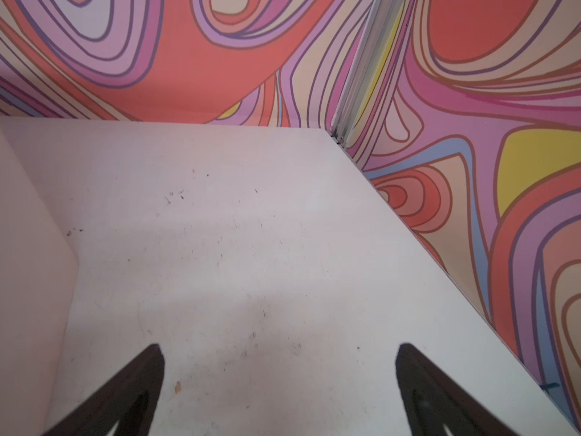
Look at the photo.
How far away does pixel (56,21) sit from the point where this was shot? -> about 31.8 centimeters
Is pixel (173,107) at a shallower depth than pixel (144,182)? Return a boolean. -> false
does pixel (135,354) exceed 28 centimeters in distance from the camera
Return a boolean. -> false
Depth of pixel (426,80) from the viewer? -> about 38.1 centimeters
